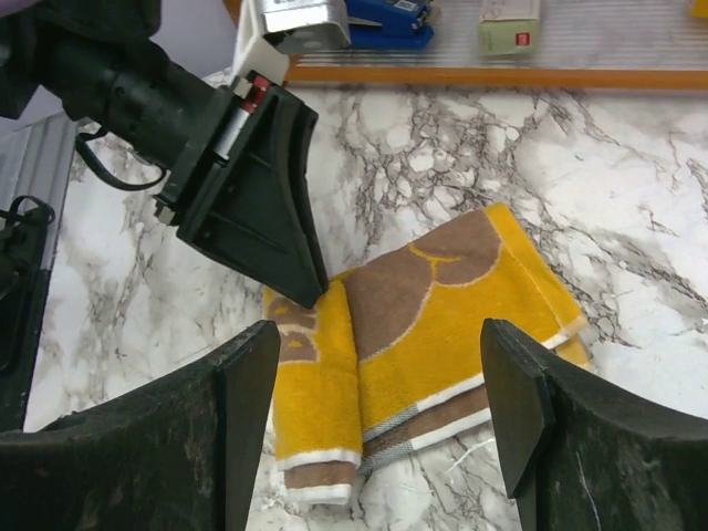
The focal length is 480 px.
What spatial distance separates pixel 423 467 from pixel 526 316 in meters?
0.107

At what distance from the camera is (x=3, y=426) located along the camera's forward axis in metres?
0.387

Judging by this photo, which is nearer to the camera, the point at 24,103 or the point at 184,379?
the point at 184,379

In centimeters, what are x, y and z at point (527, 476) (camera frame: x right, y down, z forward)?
(3.7, 4.5, 9.7)

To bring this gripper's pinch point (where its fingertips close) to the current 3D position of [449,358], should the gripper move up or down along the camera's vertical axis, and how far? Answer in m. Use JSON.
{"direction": "down", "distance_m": 0.037}

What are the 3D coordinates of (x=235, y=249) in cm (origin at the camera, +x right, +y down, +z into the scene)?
(-6.9, -0.9, 28.9)

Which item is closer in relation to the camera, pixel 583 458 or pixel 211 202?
pixel 583 458

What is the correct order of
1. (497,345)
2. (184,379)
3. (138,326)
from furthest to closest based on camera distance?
(138,326), (497,345), (184,379)

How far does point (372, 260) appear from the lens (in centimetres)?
34.7

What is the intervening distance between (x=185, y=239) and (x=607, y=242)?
0.891ft

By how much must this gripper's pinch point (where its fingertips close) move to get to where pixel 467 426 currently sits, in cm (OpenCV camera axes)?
(5.6, 7.3, 11.9)

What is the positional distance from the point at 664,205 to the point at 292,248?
0.849 ft

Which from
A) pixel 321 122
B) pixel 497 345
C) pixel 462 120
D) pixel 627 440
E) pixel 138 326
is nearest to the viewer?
pixel 627 440

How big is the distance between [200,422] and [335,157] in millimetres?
384

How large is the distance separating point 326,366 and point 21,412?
0.268 meters

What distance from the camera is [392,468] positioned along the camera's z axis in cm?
27.8

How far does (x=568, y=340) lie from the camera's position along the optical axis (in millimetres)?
265

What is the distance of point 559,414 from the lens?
3.11 inches

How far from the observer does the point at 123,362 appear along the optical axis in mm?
387

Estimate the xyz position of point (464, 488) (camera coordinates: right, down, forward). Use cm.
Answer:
(6.1, 12.3, 25.9)

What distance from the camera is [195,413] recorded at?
8.9cm

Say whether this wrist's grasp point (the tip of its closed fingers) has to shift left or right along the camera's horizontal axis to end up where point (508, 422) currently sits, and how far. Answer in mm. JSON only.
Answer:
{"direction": "right", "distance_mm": 29}

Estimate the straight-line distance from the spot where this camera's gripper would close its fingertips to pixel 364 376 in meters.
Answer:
0.158

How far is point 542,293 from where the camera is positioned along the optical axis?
0.279 metres

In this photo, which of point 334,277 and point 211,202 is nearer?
point 211,202

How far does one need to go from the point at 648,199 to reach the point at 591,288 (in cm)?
8.7

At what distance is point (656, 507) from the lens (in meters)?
0.053
